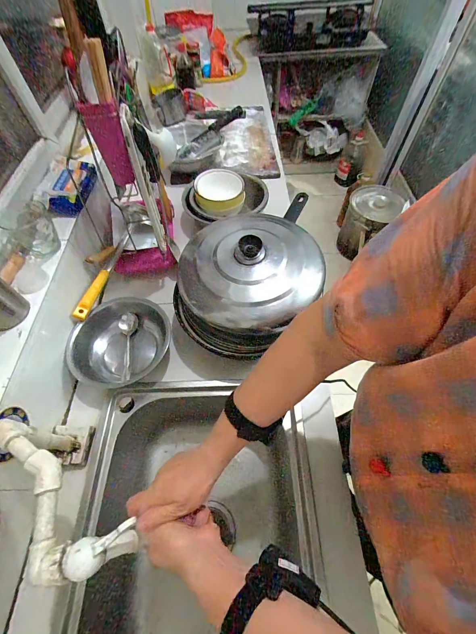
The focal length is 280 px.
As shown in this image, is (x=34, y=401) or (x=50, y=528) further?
(x=34, y=401)

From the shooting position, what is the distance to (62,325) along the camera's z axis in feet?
2.142

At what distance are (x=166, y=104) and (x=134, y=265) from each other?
89.6 centimetres

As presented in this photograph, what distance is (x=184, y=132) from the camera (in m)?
1.045

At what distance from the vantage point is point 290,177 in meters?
2.403

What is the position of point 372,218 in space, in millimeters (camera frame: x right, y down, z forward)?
(785, -580, 1621)

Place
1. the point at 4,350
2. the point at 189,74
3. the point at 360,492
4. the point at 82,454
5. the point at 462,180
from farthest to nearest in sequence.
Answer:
1. the point at 189,74
2. the point at 82,454
3. the point at 4,350
4. the point at 360,492
5. the point at 462,180

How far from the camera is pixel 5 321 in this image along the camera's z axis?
1.530 feet

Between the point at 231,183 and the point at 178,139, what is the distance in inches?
17.44

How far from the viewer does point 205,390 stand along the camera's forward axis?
22.24 inches

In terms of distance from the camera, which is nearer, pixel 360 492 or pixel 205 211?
pixel 360 492

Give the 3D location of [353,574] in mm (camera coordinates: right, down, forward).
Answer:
(180, 403, 433)

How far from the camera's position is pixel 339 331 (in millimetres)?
268

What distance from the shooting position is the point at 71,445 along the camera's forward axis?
0.495 meters

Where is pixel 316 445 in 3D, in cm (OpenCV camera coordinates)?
(14.8, 24.2, 52.2)

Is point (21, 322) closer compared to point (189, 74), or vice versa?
point (21, 322)

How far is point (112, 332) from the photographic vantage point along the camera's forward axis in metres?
0.619

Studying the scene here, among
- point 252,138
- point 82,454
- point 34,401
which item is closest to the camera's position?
point 82,454

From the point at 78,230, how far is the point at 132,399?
409mm

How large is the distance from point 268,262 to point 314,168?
2.459m

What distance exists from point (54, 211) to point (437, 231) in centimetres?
73.1

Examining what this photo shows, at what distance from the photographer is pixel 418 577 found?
0.720 feet

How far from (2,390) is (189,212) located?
0.563 m
